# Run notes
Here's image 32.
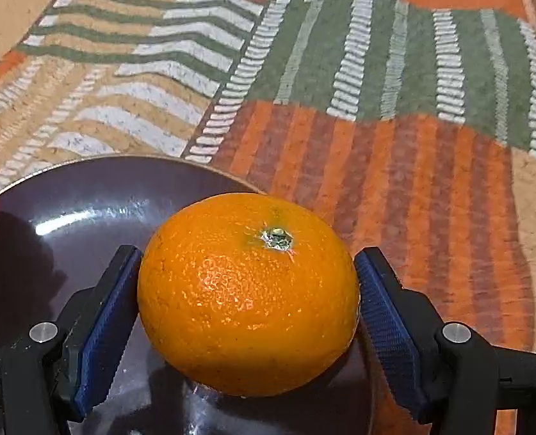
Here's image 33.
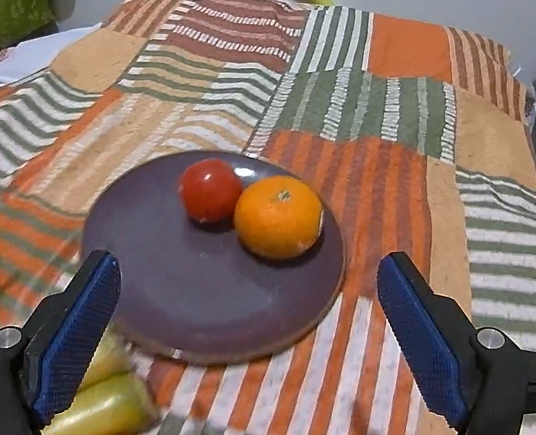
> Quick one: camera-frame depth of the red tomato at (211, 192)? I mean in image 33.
29.1 centimeters
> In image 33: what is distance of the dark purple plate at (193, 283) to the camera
27.6 centimeters
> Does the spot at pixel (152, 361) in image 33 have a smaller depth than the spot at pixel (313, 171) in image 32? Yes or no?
no
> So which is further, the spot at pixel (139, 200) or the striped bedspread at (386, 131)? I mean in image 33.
the striped bedspread at (386, 131)
